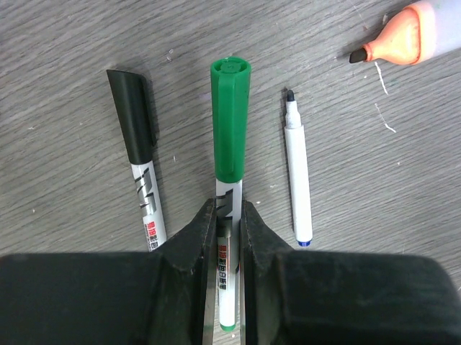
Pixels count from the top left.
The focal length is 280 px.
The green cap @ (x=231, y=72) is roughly 0.4 inches across.
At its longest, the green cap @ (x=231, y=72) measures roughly 1.6 inches.
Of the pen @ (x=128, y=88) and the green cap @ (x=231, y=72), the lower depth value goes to the green cap.
